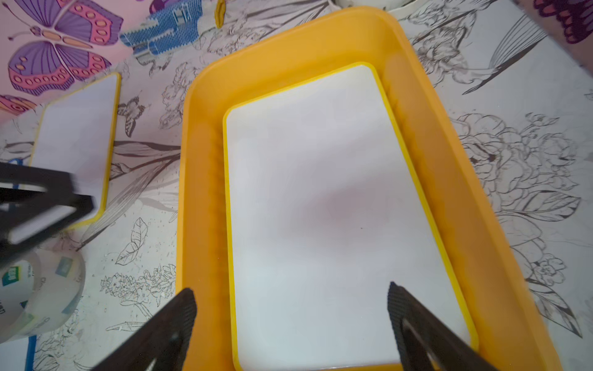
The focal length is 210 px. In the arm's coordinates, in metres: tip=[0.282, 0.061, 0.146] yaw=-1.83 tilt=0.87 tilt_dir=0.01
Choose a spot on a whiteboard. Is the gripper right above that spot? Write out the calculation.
Whiteboard: at (332, 232)
Spot straight below the gripper: (330, 282)
Gap right in the picture: about 0.005 m
Gap up in the picture: about 0.047 m
Picture right, in the arm's axes = (cos(yaw), sin(yaw)) = (cos(-1.83), sin(-1.83)) = (-0.256, -0.967)
Picture up, in the arm's axes = (-sin(yaw), cos(yaw)) = (0.967, -0.256)
Move = gap right * picture right + gap up * picture up = 0.005 * (-0.256, -0.967) + 0.047 * (0.967, -0.256) = (0.044, -0.017) m
New position = tip + move = (0.282, 0.061) + (0.044, -0.017) = (0.326, 0.044) m
Length of the move = sqrt(0.044^2 + (-0.017)^2) = 0.047 m
Lined up (within 0.02 m)? 0.047 >= 0.02, so no
